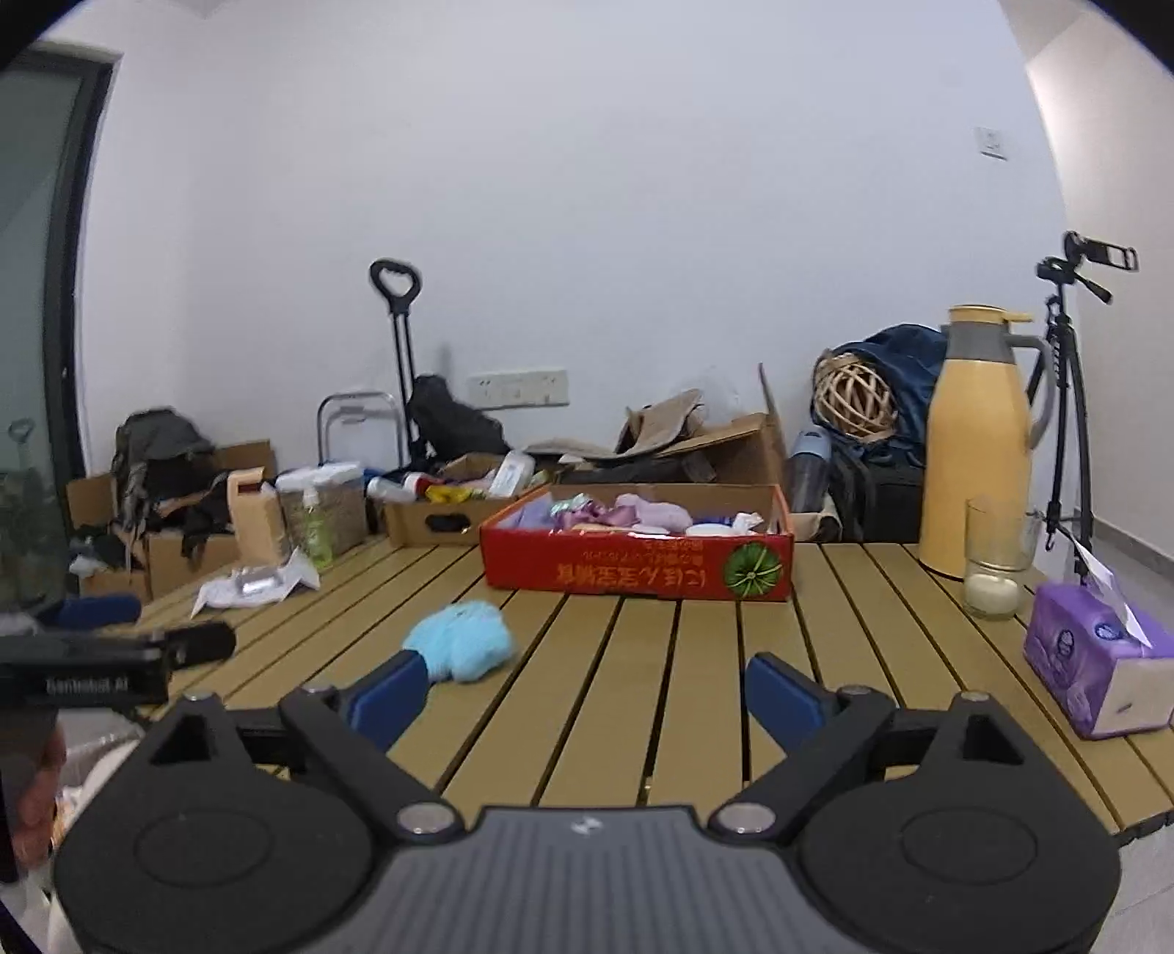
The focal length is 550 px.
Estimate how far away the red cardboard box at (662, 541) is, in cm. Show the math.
Real size ≈ 32.2 cm
Opposite edges: (480, 539), (793, 543)
Size in pixels = √((793 − 480)² + (543 − 539)²) = 313 px
Depth = focal length × real size ÷ size in pixels = 550 × 32.2 ÷ 313 = 56.6 cm
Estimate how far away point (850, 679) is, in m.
0.371
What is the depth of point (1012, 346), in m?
0.447
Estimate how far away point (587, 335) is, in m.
1.243
